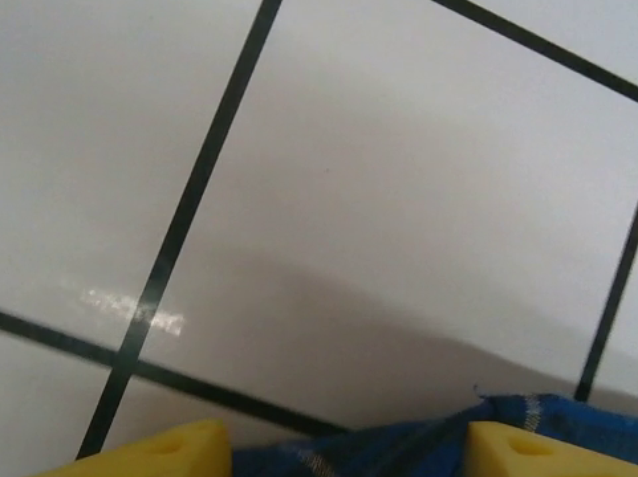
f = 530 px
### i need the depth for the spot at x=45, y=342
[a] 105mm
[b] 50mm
a

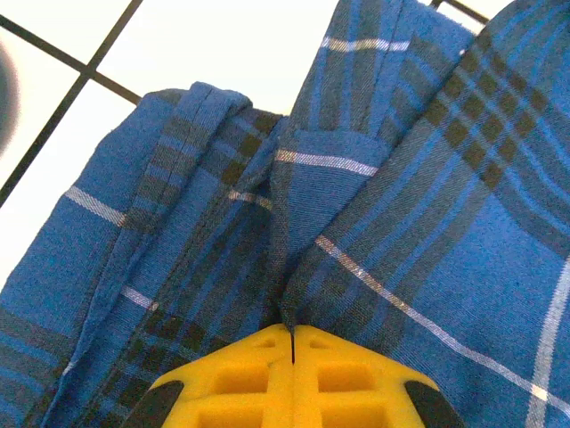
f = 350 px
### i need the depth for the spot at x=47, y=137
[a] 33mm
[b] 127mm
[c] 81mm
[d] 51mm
b

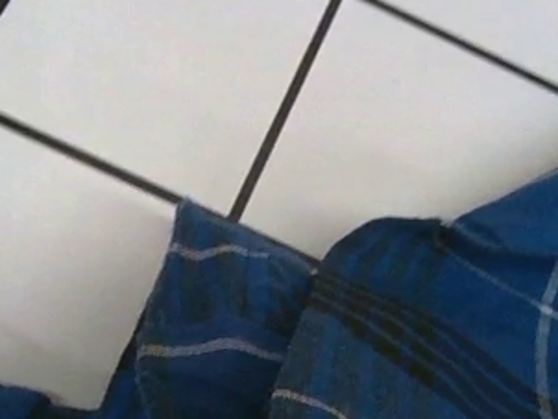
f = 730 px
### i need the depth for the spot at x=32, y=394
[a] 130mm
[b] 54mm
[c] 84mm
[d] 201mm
d

